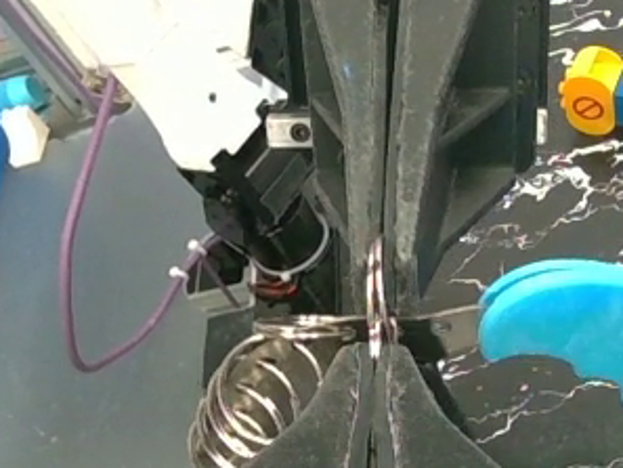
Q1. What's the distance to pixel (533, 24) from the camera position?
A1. 20.6 cm

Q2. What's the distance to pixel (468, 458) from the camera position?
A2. 8.8 cm

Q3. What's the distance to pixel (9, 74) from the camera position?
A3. 100.6 cm

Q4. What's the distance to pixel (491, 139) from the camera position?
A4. 21.2 cm

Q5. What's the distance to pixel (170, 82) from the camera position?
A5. 51.6 cm

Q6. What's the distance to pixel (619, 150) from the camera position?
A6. 61.4 cm

